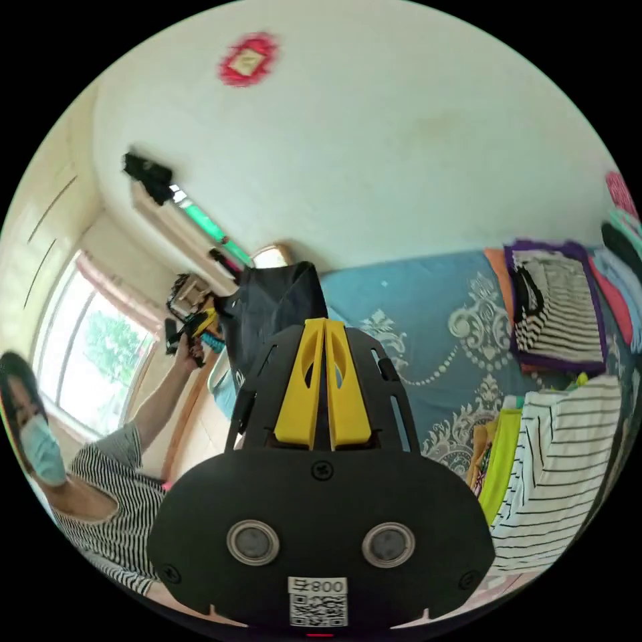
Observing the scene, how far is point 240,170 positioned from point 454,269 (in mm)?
1079

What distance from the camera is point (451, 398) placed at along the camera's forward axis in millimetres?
418

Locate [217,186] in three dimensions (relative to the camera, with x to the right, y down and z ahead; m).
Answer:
(-0.625, -0.813, 0.820)

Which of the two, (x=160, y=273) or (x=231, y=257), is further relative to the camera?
(x=160, y=273)

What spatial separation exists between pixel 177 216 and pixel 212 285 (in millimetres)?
1434

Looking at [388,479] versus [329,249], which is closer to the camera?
[388,479]

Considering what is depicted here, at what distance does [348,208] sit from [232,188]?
0.672m

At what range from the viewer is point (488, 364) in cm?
39.4

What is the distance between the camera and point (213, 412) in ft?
8.387

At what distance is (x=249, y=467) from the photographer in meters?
0.043

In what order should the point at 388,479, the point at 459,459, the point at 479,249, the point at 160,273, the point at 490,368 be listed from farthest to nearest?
1. the point at 160,273
2. the point at 479,249
3. the point at 490,368
4. the point at 459,459
5. the point at 388,479

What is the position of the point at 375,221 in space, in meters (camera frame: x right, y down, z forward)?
(0.222, -0.447, 0.716)

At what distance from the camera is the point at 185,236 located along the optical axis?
148.4 centimetres

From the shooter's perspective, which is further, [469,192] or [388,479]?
[469,192]

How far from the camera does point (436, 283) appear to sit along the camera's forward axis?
2.087ft

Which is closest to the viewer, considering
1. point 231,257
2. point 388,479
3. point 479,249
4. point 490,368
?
point 388,479

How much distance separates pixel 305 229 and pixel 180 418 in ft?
13.040

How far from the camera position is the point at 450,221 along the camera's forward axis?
557 mm

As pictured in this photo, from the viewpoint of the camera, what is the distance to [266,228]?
3.329 ft

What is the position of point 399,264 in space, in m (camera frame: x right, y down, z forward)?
(0.353, -0.283, 0.808)

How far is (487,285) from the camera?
49.8cm

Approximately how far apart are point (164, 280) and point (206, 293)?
110.7 cm

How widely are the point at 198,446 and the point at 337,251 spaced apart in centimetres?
353.6
